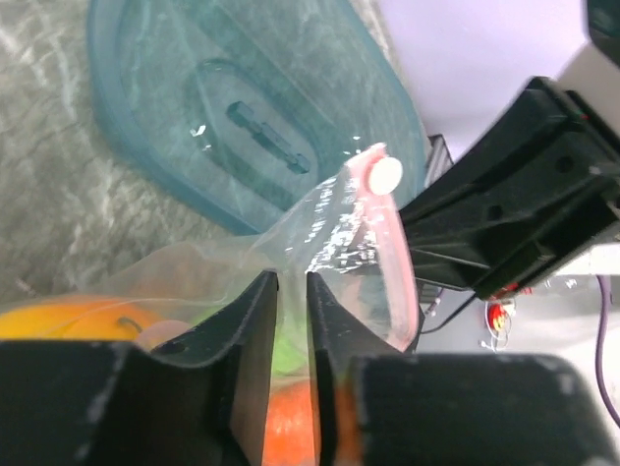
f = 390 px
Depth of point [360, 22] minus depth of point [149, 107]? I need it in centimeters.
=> 25.9 cm.
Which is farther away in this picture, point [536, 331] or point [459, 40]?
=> I think point [536, 331].
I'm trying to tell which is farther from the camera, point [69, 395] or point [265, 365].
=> It would be point [265, 365].
